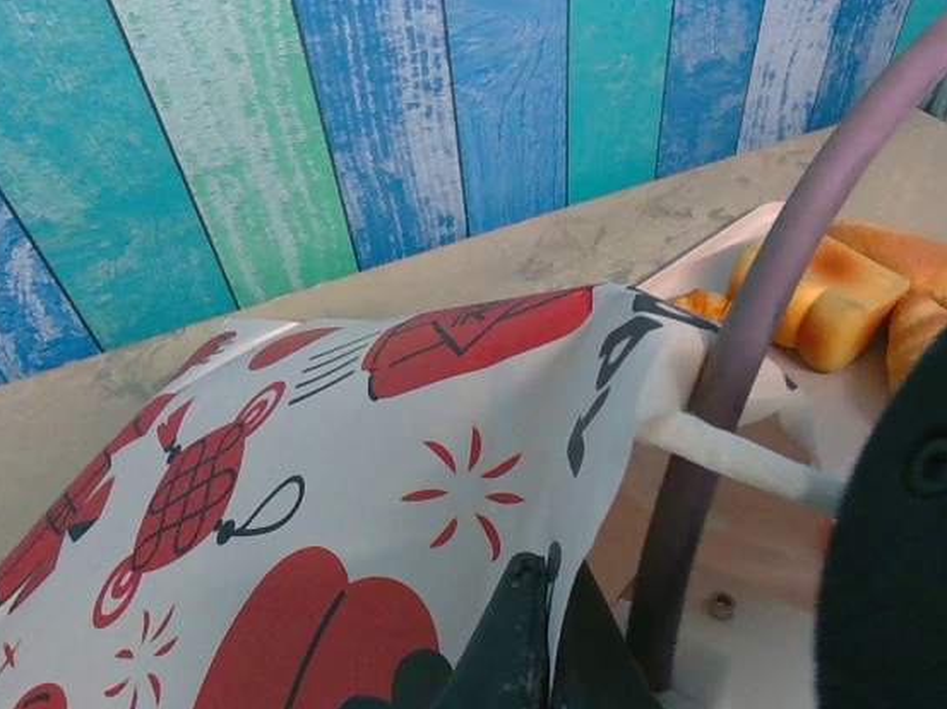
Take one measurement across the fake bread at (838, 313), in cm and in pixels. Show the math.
Real span ≈ 8.2 cm
Edges: (810, 366), (868, 259)
Span in the image = sqrt((868 - 810)^2 + (366 - 259)^2) = 122 px
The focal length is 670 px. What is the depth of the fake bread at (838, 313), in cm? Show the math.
Depth = focal length * real span / span in the image = 670 * 8.2 / 122 = 45.0 cm
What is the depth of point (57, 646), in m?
0.160
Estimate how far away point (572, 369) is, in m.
0.117
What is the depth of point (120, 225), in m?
0.427
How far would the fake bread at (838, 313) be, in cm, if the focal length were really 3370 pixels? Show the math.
Depth = focal length * real span / span in the image = 3370 * 8.2 / 122 = 226.5 cm
